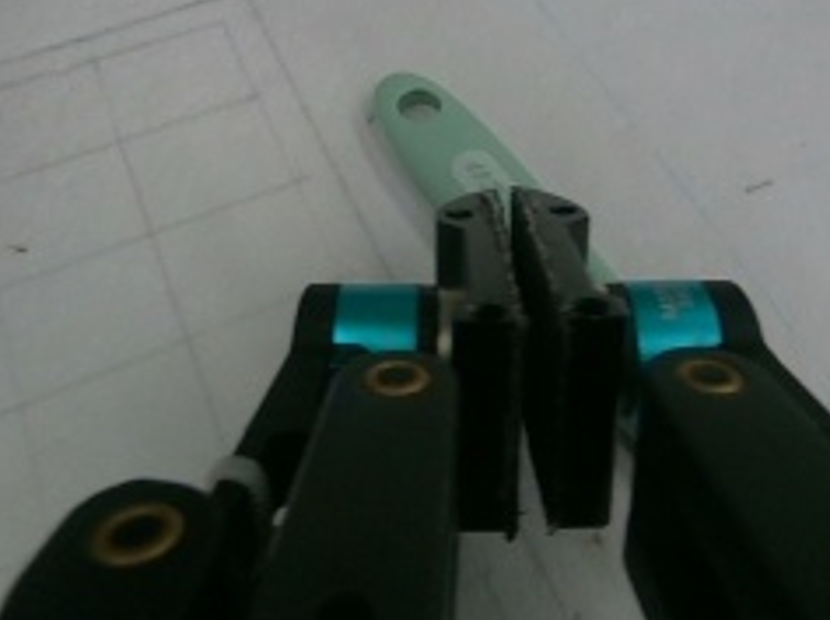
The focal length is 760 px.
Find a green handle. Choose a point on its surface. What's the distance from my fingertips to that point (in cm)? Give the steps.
Where the fingertips would meet: at (486, 274), depth ≈ 11.2 cm
Green handle: at (457, 155), depth ≈ 12.1 cm
Forward = object depth - fingertip depth = 12.1 - 11.2 = 0.9 cm
Right of the fingertips ≈ -0.4 cm
Down from the fingertips ≈ -1.8 cm
Distance = √(forward² + right² + down²) = √(0.9² + (-0.4)² + (-1.8)²) = 2.1 cm
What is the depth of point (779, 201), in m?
0.124
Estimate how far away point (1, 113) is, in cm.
12.9
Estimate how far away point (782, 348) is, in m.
0.111
